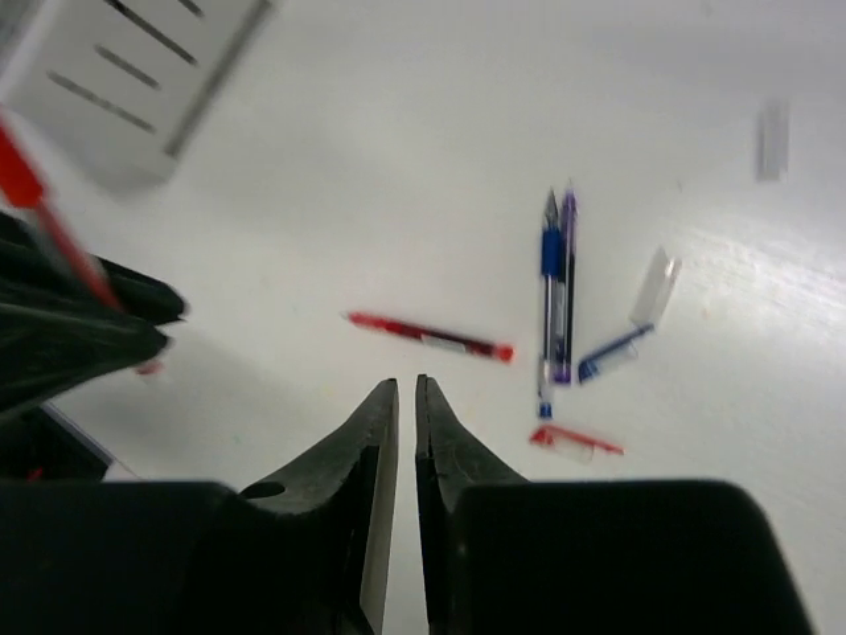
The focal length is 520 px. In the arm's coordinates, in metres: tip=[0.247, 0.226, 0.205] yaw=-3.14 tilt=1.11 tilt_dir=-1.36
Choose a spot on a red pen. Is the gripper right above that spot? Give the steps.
Red pen: pixel (430, 336)
Spot straight below the gripper: (531, 406)
Error right in the image ≈ -0.062 m
Error up in the image ≈ 0.045 m
Image right, in the arm's axes = (cos(yaw), sin(yaw)) = (cos(-3.14), sin(-3.14)) = (-1.000, -0.002)
Image up, in the arm's axes = (-sin(yaw), cos(yaw)) = (0.002, -1.000)
Move = error right · image right + error up · image up = -0.062 · (-1.000, -0.002) + 0.045 · (0.002, -1.000) = (0.062, -0.045) m
Goal = tip + move = (0.247, 0.226) + (0.062, -0.045) = (0.309, 0.181) m
Distance to move = √(0.062² + (-0.045)²) = 0.077 m
Lined up (within 0.02 m)? 0.077 ≥ 0.02, so no
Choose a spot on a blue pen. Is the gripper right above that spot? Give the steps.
Blue pen: pixel (550, 238)
Spot straight below the gripper: (531, 406)
Error right in the image ≈ 0.018 m
Error up in the image ≈ 0.098 m
Image right, in the arm's axes = (cos(yaw), sin(yaw)) = (cos(-3.14), sin(-3.14)) = (-1.000, -0.002)
Image up, in the arm's axes = (-sin(yaw), cos(yaw)) = (0.002, -1.000)
Move = error right · image right + error up · image up = 0.018 · (-1.000, -0.002) + 0.098 · (0.002, -1.000) = (-0.018, -0.098) m
Goal = tip + move = (0.247, 0.226) + (-0.018, -0.098) = (0.229, 0.128) m
Distance to move = √((-0.018)² + (-0.098)²) = 0.100 m
Lined up (within 0.02 m)? 0.100 ≥ 0.02, so no
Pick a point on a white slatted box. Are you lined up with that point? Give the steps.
White slatted box: pixel (115, 78)
Spot straight below the gripper: (531, 406)
Error right in the image ≈ -0.260 m
Error up in the image ≈ 0.227 m
Image right, in the arm's axes = (cos(yaw), sin(yaw)) = (cos(-3.14), sin(-3.14)) = (-1.000, -0.002)
Image up, in the arm's axes = (-sin(yaw), cos(yaw)) = (0.002, -1.000)
Move = error right · image right + error up · image up = -0.260 · (-1.000, -0.002) + 0.227 · (0.002, -1.000) = (0.260, -0.226) m
Goal = tip + move = (0.247, 0.226) + (0.260, -0.226) = (0.507, 0.000) m
Distance to move = √(0.260² + (-0.226)²) = 0.344 m
Lined up (within 0.02 m)? 0.344 ≥ 0.02, so no
